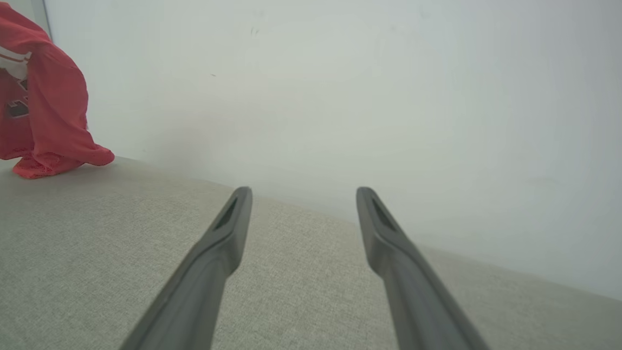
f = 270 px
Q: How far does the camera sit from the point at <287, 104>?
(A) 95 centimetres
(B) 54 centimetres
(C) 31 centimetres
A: B
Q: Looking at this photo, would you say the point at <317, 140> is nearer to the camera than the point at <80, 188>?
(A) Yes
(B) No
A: B
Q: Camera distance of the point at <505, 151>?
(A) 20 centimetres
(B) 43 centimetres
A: B
